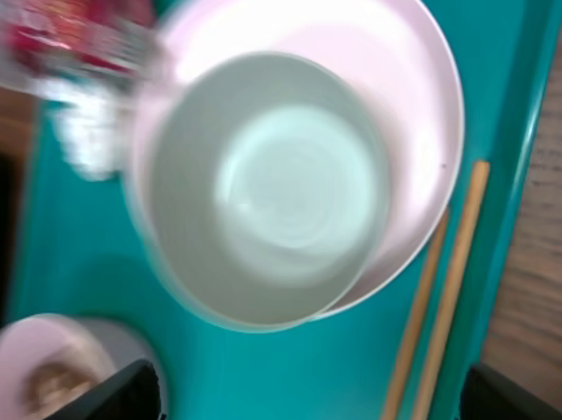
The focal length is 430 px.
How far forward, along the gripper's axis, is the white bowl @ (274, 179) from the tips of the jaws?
15.3cm
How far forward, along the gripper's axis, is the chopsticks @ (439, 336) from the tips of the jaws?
9.1cm
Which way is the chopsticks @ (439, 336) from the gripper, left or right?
right
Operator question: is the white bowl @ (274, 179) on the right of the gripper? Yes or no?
no
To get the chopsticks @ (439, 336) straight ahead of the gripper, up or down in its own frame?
down
